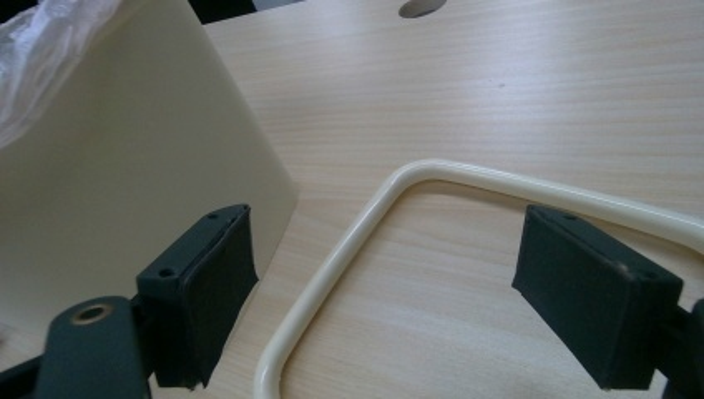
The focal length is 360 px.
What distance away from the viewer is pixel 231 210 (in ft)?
0.308

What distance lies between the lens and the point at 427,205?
0.206 m

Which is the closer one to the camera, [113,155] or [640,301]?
[640,301]

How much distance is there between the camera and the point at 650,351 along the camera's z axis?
0.219ft

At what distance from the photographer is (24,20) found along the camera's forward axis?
119mm

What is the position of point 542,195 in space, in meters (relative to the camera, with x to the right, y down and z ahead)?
(0.096, -0.003, 0.180)

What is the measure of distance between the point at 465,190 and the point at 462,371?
0.317 ft

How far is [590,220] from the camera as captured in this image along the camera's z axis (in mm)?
170

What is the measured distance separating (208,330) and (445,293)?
0.124 m

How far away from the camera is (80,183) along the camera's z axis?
0.125 metres

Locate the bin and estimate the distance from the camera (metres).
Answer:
[125,200], 0.140 metres

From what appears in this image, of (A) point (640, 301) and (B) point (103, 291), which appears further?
(B) point (103, 291)

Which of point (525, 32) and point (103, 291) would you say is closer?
point (103, 291)

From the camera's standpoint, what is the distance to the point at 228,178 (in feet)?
0.610

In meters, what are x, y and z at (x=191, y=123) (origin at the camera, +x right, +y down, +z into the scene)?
(-0.072, -0.035, 0.164)

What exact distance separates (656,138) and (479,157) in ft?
0.284

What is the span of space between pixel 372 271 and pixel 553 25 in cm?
23.7

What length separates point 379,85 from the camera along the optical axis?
299mm
